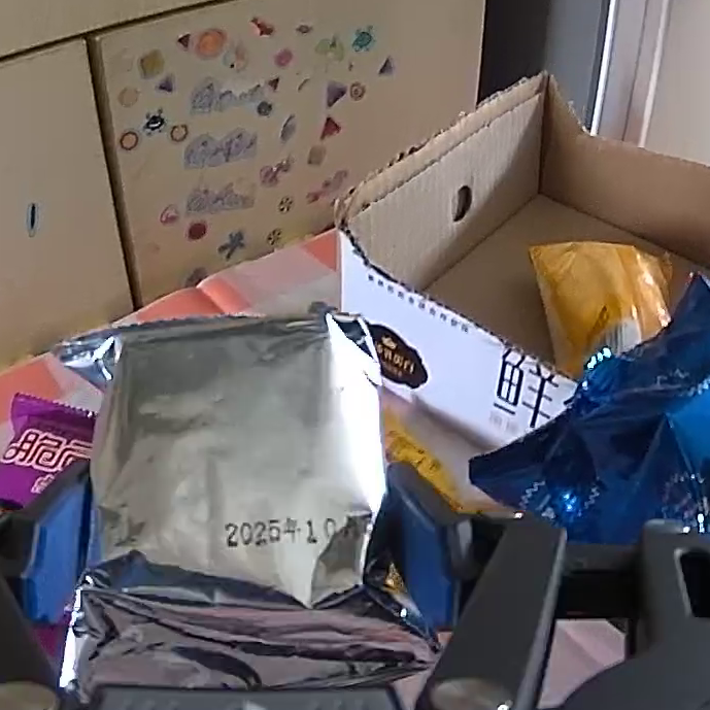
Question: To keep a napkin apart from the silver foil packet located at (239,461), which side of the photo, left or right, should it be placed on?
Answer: Right.

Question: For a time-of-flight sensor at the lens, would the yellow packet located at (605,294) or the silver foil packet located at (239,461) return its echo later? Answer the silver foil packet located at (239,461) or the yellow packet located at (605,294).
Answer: The yellow packet.

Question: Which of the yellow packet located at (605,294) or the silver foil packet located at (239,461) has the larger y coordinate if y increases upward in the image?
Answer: The yellow packet.

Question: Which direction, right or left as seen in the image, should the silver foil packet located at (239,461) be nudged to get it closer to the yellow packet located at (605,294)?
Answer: Right.

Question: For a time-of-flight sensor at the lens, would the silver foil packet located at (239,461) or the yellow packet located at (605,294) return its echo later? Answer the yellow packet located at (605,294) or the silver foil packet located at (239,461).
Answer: The yellow packet.

